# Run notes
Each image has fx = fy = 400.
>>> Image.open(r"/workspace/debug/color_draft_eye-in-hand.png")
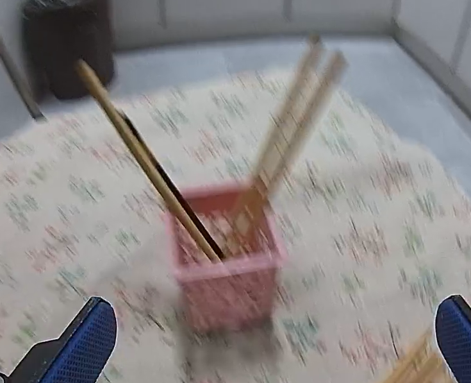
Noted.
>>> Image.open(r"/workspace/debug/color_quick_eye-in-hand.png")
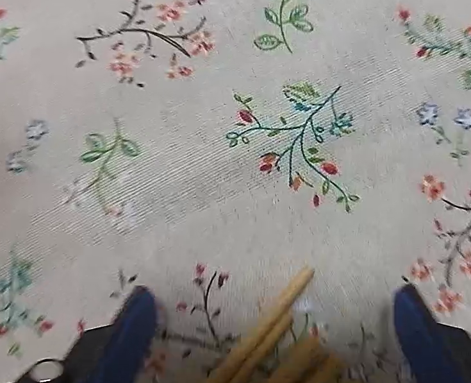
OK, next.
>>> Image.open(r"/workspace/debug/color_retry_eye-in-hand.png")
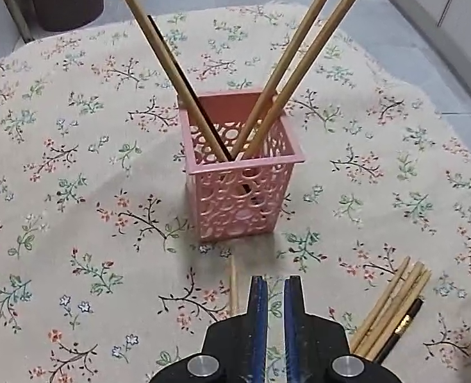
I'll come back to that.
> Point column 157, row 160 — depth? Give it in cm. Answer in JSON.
{"estimate_cm": 37.2}
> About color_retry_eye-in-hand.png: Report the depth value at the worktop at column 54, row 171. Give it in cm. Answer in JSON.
{"estimate_cm": 36.0}
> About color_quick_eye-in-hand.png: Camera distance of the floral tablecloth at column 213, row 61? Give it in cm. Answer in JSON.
{"estimate_cm": 14.5}
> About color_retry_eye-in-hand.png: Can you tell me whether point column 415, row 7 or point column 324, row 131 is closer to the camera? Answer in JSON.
{"estimate": "point column 324, row 131"}
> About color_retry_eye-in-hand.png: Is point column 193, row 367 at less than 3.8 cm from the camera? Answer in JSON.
{"estimate": false}
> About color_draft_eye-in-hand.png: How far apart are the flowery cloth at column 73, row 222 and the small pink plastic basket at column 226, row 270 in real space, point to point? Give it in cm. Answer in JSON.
{"estimate_cm": 22.6}
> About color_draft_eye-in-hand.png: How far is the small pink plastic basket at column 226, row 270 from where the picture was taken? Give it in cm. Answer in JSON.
{"estimate_cm": 24.7}
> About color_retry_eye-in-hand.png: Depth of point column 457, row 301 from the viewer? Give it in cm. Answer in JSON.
{"estimate_cm": 30.6}
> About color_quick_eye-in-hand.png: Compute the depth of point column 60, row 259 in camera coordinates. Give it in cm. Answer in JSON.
{"estimate_cm": 13.4}
